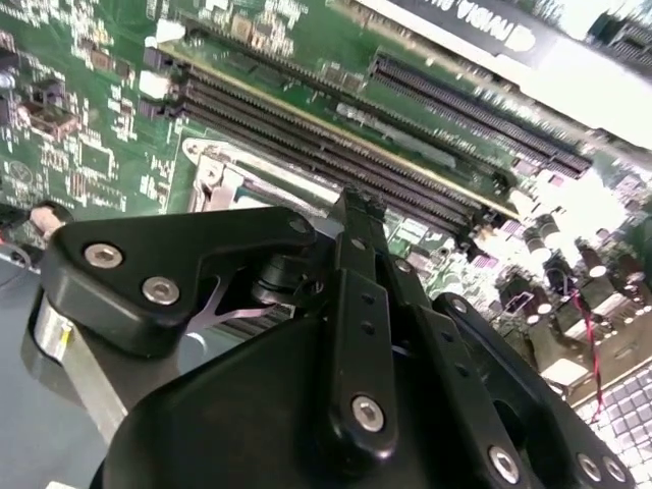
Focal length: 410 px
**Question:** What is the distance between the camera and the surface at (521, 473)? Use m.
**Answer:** 0.064 m.

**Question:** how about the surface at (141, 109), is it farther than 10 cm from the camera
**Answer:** Yes.

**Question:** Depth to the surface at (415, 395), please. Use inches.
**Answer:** 3.2 in.

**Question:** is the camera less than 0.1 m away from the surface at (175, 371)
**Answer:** Yes.

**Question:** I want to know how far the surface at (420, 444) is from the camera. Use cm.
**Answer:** 7.0 cm.

